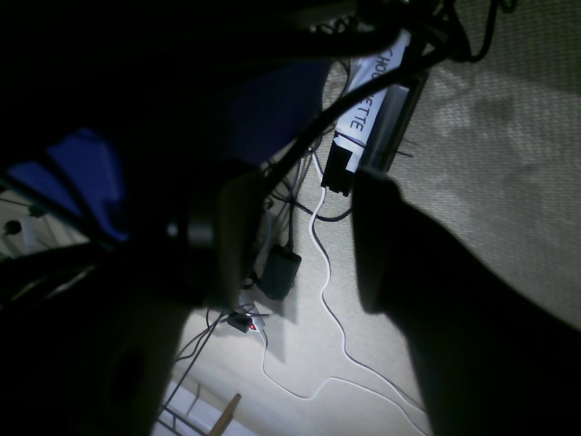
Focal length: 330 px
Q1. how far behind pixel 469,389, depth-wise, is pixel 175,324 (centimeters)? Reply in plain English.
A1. With pixel 469,389 set to zero depth, pixel 175,324 sits at 2.3 centimetres.

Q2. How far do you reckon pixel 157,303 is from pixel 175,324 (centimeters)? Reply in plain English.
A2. Straight-line distance, pixel 157,303 to pixel 175,324: 1.1 centimetres.

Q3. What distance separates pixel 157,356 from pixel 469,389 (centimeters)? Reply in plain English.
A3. As the crow flies, pixel 157,356 to pixel 469,389 is 6.4 centimetres.

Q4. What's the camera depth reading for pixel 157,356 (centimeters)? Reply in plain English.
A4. The range from the camera to pixel 157,356 is 7.5 centimetres.

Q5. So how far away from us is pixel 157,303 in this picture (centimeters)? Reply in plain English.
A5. The depth of pixel 157,303 is 7.3 centimetres.

